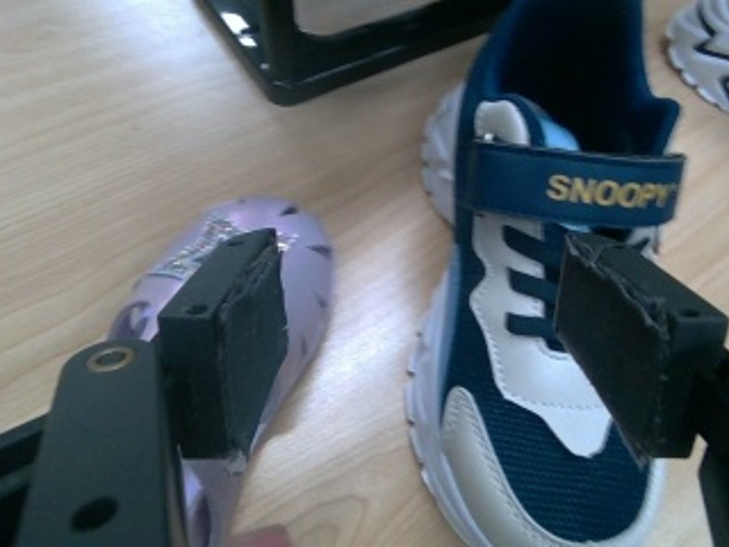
- Find the distance between the SNOOPY strap seen at (570, 183) and pixel (331, 497).
- 135 millimeters
- What's the camera's distance to pixel (331, 497)?
- 180 millimeters
- How far is pixel (695, 53) to pixel (3, 142)?
- 388 millimeters
- Please tell me the depth of the SNOOPY strap seen at (570, 183) as seen from the camera.
- 136 millimeters
- Camera distance of pixel (51, 242)?
- 222 millimeters
- From the camera, how far is pixel (727, 384)?
- 70 millimeters
